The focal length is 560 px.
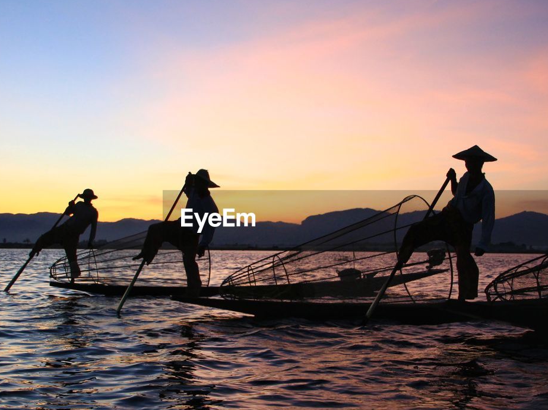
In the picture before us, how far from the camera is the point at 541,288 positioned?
10.2m

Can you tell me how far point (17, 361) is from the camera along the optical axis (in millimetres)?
7703

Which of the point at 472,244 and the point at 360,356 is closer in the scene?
the point at 360,356

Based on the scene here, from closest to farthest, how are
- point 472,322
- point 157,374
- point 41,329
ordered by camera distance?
point 157,374
point 41,329
point 472,322

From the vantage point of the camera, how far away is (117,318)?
41.1 feet

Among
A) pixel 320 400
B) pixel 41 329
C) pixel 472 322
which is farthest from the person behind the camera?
pixel 472 322

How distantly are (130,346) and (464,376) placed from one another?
5178 millimetres

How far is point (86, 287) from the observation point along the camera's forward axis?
1700 centimetres

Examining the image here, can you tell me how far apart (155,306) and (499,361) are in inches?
378

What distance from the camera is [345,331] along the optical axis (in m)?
10.5

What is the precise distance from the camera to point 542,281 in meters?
10.2

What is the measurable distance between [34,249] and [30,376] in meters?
12.8

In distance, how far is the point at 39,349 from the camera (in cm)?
857

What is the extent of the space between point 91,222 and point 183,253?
6.57m

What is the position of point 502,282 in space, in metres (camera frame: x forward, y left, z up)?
(10.52, -4.34, -1.49)

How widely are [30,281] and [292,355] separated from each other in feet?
63.9

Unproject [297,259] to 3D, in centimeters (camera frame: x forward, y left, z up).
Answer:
(1207, -52, -120)

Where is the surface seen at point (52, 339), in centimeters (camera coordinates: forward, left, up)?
(950, 379, -232)

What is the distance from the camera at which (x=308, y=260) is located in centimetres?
1210

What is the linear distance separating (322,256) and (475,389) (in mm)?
5942

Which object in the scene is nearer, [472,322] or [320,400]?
[320,400]

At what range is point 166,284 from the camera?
17.1 metres

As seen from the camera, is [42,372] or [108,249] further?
[108,249]
